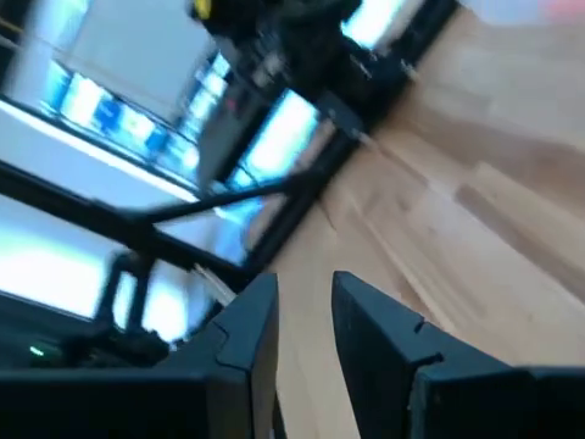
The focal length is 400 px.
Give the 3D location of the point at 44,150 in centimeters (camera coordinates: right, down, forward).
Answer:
(-196.8, -54.7, 301.5)

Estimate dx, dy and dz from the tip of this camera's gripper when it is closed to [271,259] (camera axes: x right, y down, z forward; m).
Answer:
(-0.042, 0.050, 0.572)

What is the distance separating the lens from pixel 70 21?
106.66 inches

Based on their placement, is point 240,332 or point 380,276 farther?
point 380,276

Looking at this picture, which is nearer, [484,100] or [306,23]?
[306,23]

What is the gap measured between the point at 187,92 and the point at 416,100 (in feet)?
9.389

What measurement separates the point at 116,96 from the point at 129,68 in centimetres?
25.2

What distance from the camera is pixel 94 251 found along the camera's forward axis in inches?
120.05

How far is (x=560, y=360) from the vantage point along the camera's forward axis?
26.7 cm

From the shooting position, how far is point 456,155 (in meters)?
0.426

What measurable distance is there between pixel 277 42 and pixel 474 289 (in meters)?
0.284

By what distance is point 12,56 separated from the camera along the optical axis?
2735mm

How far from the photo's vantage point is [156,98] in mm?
3064

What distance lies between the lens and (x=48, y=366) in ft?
1.971

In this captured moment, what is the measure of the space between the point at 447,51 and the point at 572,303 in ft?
1.196

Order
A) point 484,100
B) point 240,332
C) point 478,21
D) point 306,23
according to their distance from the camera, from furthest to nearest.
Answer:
point 478,21 → point 484,100 → point 306,23 → point 240,332

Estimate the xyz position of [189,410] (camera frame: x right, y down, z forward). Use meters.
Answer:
(-0.009, 0.017, 0.034)

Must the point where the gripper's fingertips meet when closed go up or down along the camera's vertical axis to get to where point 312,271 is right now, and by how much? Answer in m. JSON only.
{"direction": "down", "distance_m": 0.055}

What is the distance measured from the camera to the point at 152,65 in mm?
2937

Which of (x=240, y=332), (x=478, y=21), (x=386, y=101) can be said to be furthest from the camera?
(x=386, y=101)

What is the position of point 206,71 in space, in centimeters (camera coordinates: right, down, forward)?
(-66.8, -114.8, 302.6)

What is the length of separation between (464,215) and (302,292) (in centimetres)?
25.6

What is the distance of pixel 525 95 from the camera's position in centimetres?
38.3

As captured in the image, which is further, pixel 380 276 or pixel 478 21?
pixel 478 21

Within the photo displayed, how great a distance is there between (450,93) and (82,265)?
2987 mm

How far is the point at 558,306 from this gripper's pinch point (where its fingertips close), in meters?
0.252

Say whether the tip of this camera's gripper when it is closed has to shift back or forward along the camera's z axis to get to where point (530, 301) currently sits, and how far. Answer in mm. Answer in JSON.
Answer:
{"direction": "forward", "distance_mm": 188}
